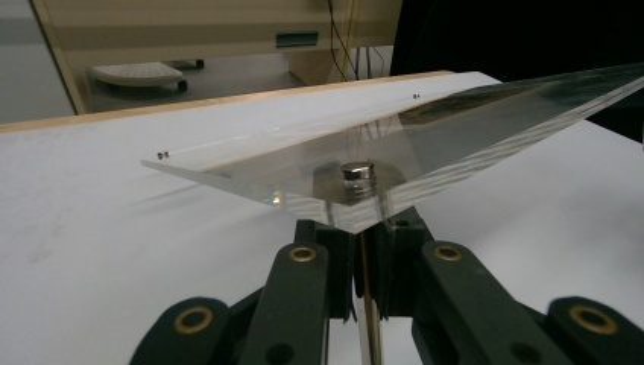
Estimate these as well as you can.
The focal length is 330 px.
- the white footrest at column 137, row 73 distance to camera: 1569 millimetres
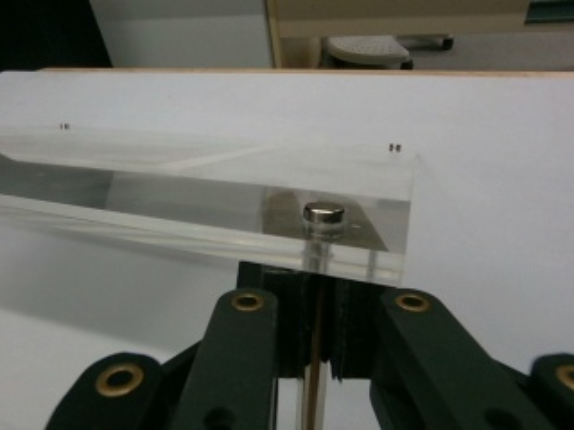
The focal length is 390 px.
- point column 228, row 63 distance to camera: 1450 millimetres
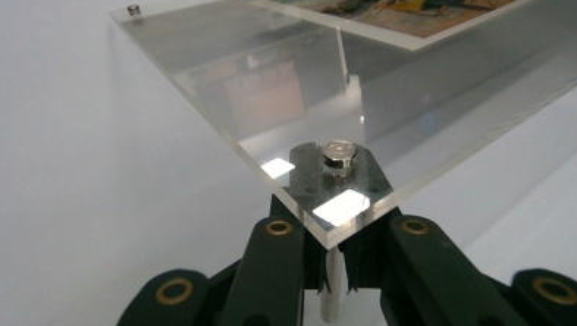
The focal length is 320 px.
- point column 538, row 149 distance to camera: 174 millimetres
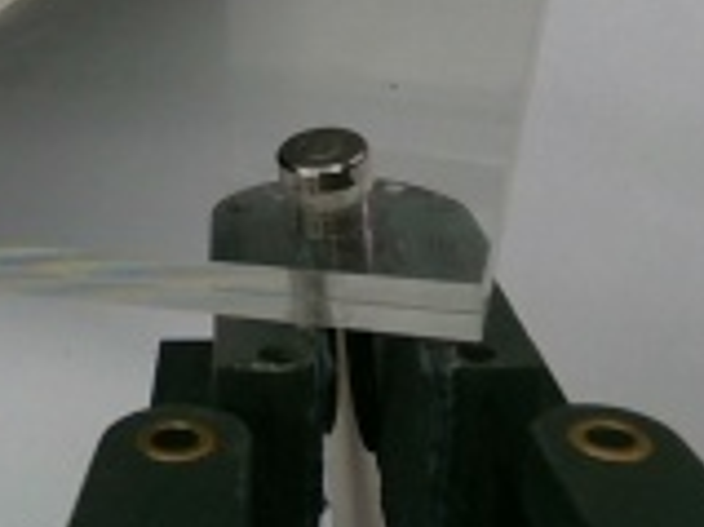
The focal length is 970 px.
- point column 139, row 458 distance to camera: 67 millimetres
